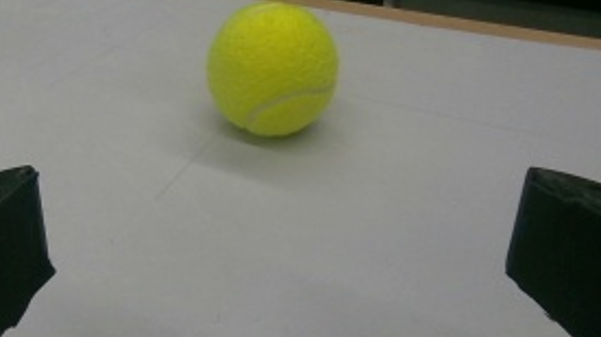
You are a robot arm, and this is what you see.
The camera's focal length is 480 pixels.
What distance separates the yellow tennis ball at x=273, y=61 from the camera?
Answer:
~21.2 cm
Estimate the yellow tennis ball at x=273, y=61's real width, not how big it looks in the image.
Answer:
~6.1 cm
